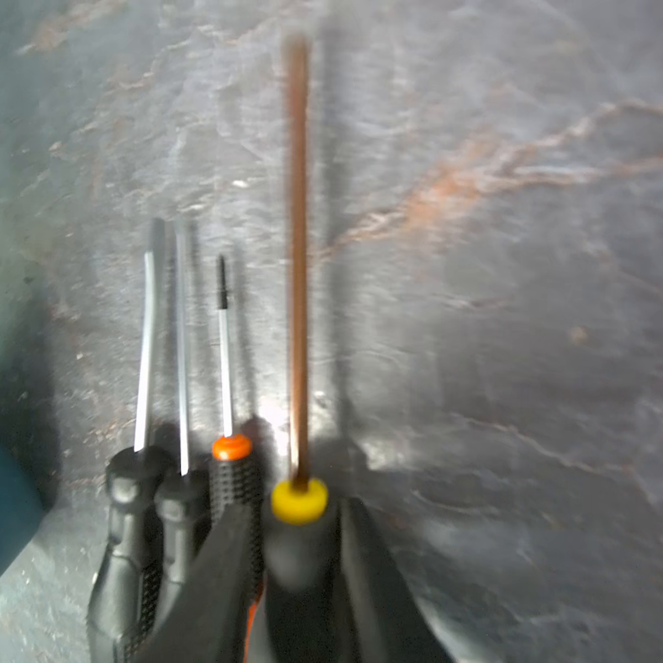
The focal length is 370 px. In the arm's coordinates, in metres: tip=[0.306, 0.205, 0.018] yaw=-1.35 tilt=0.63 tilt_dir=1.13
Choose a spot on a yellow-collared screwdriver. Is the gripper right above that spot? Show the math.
Yellow-collared screwdriver: pixel (298, 500)
Where the gripper would land: (294, 533)
Error right in the image ≈ 0.006 m
Error up in the image ≈ 0.014 m
Image right, in the arm's axes = (cos(yaw), sin(yaw)) = (cos(-1.35), sin(-1.35)) = (0.219, -0.976)
Image up, in the arm's axes = (-sin(yaw), cos(yaw)) = (0.976, 0.219)
Move = error right × image right + error up × image up = 0.006 × (0.219, -0.976) + 0.014 × (0.976, 0.219) = (0.015, -0.003) m
Goal = tip + move = (0.306, 0.205) + (0.015, -0.003) = (0.321, 0.202) m
Distance to move = √(0.015² + (-0.003)²) = 0.015 m
Lined up (within 0.02 m)? 0.015 < 0.02, so yes
